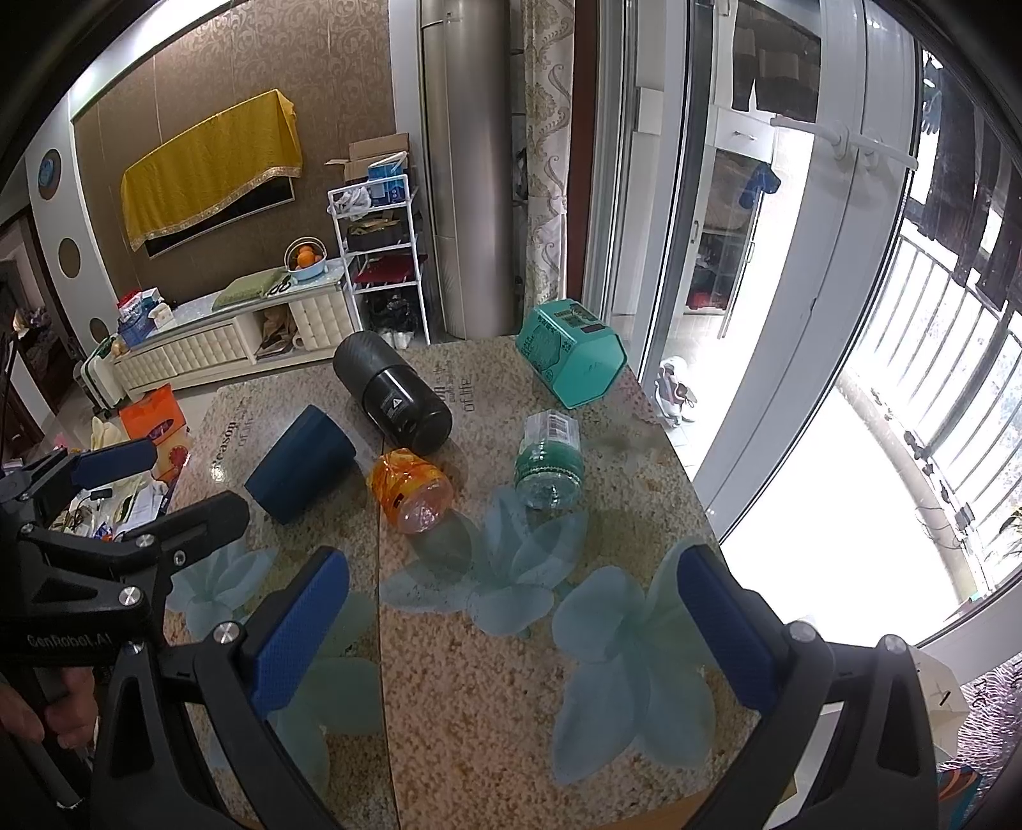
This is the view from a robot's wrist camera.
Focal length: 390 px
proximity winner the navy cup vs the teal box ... navy cup
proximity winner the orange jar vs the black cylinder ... orange jar
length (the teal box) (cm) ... 13.2
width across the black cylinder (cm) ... 7.3
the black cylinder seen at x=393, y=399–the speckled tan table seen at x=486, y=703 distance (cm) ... 29.1
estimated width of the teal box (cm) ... 9.2
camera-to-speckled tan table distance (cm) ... 25.1
